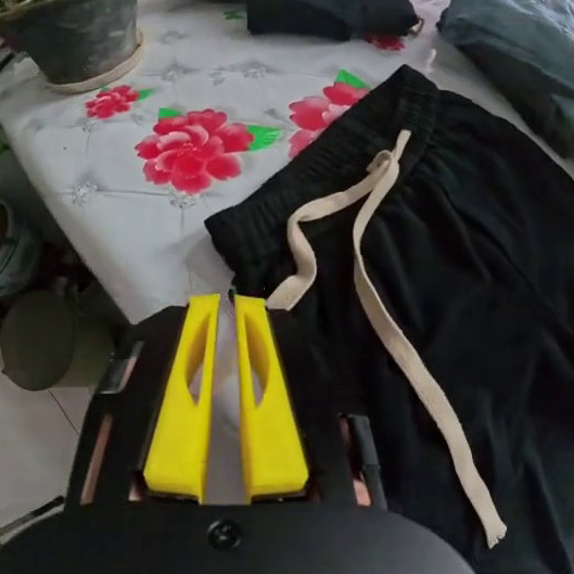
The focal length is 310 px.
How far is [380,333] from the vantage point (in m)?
0.24

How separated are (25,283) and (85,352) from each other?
0.926 ft

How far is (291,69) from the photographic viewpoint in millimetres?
383

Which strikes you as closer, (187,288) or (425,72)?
(187,288)

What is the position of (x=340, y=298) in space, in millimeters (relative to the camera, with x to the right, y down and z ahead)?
(45, 10, 260)

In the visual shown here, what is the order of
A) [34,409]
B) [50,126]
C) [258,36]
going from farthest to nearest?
[34,409] > [258,36] > [50,126]

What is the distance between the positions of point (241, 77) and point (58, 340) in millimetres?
792

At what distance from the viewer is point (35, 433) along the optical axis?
0.98 meters

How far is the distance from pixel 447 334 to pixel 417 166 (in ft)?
0.59

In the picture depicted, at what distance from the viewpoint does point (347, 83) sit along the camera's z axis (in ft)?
1.25

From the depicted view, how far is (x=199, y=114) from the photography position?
34.0 centimetres

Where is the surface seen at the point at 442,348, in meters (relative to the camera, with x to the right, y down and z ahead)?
(0.141, 0.053, 0.257)

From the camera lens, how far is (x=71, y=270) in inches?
37.56

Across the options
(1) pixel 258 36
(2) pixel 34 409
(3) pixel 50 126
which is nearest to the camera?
(3) pixel 50 126

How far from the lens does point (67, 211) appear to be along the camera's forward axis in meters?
0.28

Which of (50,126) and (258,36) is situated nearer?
(50,126)

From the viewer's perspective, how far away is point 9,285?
620 millimetres

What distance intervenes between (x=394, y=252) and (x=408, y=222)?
0.117 ft

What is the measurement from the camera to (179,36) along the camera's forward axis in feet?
1.34

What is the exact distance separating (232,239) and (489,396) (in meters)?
0.28

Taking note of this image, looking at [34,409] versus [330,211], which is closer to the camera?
[330,211]

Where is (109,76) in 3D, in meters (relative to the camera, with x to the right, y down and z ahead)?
(-0.251, -0.324, 0.344)

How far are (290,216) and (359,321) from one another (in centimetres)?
10.8
